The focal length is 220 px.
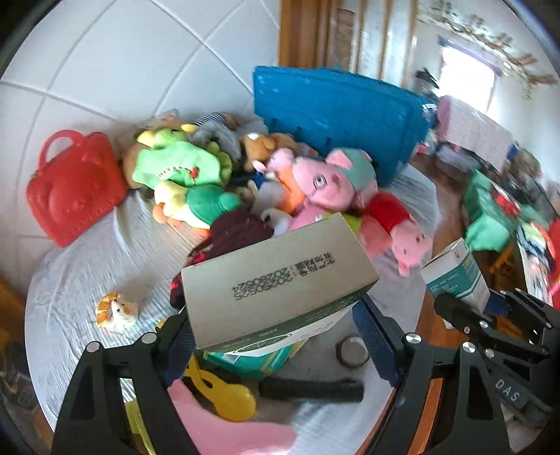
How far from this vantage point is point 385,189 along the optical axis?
0.598m

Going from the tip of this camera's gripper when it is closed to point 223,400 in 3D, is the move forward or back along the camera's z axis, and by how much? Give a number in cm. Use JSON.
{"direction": "forward", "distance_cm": 7.7}

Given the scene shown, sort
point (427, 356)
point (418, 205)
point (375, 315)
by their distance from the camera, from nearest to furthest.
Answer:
point (427, 356) < point (375, 315) < point (418, 205)

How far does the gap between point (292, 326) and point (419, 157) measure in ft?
13.461

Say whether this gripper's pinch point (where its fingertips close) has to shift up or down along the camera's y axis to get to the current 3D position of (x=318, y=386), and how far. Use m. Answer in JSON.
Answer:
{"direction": "down", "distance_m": 0.173}

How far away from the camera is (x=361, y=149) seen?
51.8 centimetres

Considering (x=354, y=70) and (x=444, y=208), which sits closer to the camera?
(x=354, y=70)

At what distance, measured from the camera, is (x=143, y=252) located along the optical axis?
1.346ft

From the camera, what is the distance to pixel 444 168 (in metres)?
2.895

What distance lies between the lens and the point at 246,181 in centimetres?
54.9

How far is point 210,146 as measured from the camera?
1.373 feet

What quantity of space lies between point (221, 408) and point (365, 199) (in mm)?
468

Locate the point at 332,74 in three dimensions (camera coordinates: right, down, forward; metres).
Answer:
(0.144, -0.440, 0.447)

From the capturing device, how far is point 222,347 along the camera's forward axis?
0.258 ft

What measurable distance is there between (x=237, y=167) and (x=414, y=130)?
1.489 ft

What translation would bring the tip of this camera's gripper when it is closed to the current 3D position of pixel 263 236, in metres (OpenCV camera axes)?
(-0.022, -0.036, 0.179)

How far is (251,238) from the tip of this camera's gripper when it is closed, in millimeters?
178

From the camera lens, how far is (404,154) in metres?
0.451

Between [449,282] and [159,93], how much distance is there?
86.6 cm

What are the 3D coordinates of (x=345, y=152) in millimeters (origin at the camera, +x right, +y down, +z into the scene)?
(138, -175, 406)

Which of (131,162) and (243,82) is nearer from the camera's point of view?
(131,162)

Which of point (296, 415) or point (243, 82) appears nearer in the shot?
point (296, 415)

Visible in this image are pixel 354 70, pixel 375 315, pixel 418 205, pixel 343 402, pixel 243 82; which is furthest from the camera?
pixel 354 70

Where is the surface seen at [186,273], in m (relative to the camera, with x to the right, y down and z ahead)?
(-0.039, 0.015, 0.083)

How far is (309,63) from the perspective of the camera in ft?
2.934

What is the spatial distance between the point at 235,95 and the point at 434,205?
3.069ft

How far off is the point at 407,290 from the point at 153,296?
498mm
